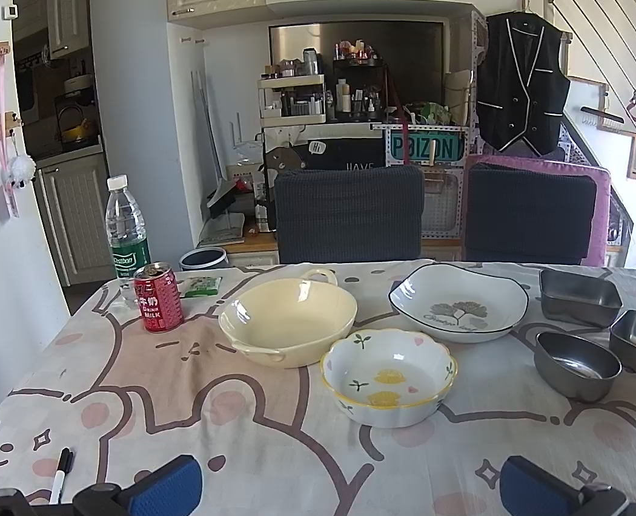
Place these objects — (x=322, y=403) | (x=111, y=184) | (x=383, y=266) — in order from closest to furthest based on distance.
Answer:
(x=322, y=403) < (x=111, y=184) < (x=383, y=266)

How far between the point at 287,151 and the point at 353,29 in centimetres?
83.3

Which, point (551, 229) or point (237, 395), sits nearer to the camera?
point (237, 395)

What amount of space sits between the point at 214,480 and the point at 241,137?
8.230 feet

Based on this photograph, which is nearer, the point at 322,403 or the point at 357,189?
the point at 322,403

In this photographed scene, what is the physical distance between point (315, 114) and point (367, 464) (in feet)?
6.757

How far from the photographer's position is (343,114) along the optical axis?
7.287ft

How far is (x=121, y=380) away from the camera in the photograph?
546mm

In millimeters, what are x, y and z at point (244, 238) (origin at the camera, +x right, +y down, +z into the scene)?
(-407, -118, 2495)

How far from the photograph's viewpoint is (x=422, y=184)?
1.150 metres

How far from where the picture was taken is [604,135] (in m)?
1.994

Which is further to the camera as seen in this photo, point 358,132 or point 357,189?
point 358,132

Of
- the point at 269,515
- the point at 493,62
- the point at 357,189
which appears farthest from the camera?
the point at 493,62

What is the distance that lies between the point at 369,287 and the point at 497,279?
0.208m

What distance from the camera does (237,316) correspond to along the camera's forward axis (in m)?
0.591

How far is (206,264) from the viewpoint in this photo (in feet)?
7.194

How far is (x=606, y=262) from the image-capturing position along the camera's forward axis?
2.303m

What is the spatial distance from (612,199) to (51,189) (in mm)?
3175

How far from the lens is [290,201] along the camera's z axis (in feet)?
3.766

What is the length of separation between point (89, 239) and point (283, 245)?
70.70 inches

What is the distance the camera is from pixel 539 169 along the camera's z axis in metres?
1.929

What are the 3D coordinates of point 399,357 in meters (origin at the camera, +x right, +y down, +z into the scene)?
(0.098, 0.120, 0.529)

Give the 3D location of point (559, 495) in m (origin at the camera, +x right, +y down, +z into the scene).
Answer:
(0.059, 0.055, 0.086)
